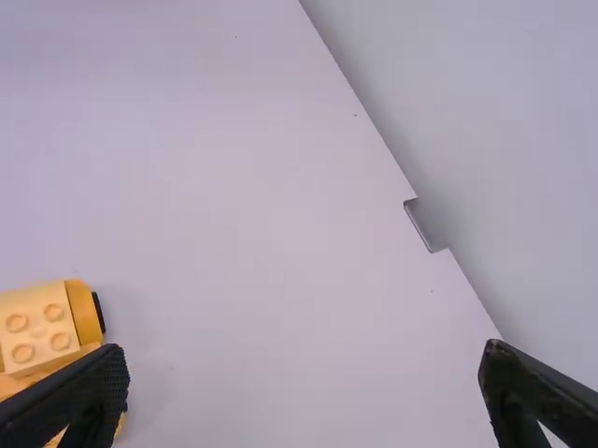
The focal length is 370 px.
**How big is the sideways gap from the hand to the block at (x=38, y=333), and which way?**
13.6cm left, more or less.

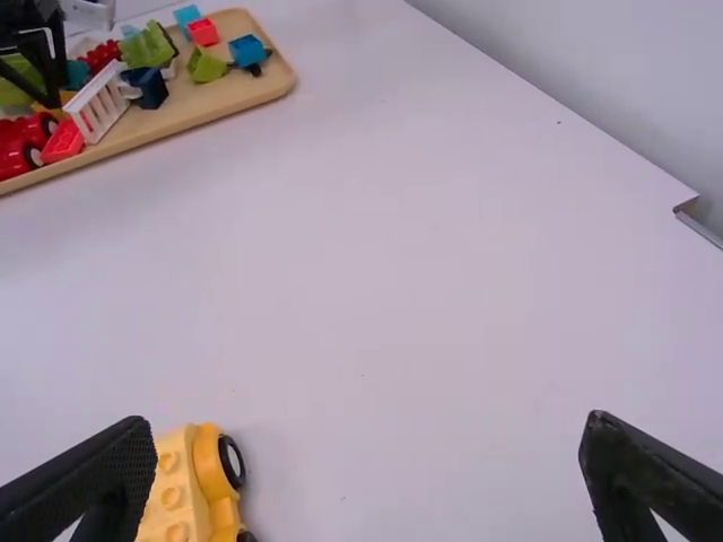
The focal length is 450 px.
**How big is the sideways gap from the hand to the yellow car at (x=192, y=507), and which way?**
7.4cm left, more or less.

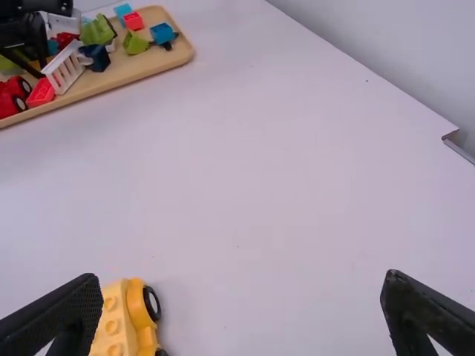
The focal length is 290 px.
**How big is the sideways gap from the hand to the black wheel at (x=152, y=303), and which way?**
6.7cm left, more or less.

